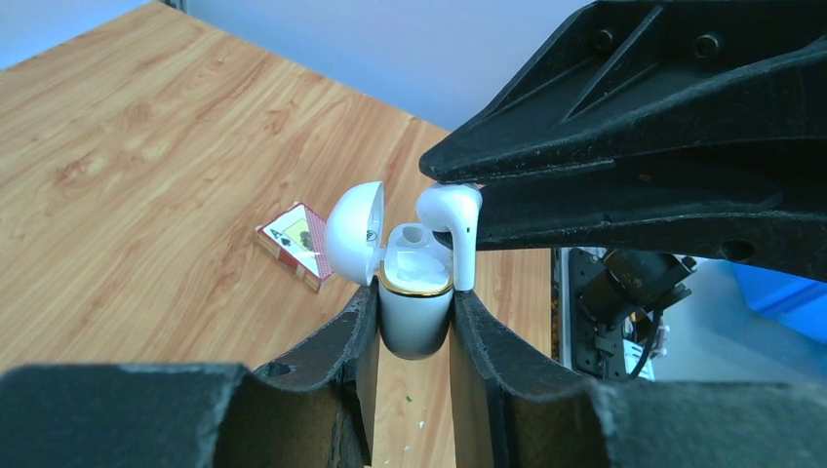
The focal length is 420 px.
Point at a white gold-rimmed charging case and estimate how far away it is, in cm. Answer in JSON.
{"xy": [409, 265], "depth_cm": 11.9}
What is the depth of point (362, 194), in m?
0.122
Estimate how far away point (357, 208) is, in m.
0.118
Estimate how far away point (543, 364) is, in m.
0.081
